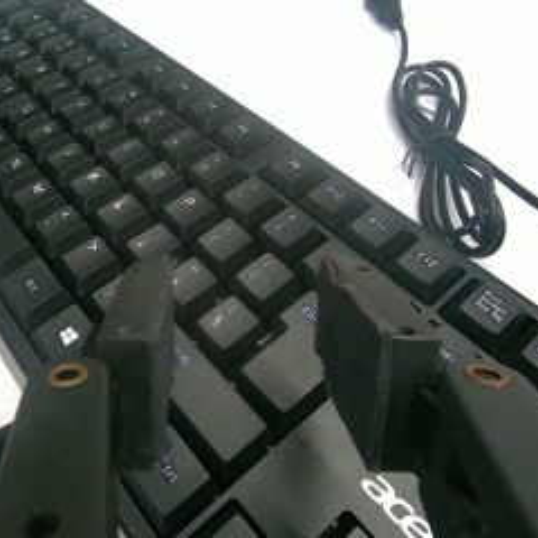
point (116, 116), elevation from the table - 0.8 in
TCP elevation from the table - 2.0 in
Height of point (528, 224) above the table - 0.0 in
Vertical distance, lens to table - 5.7 in
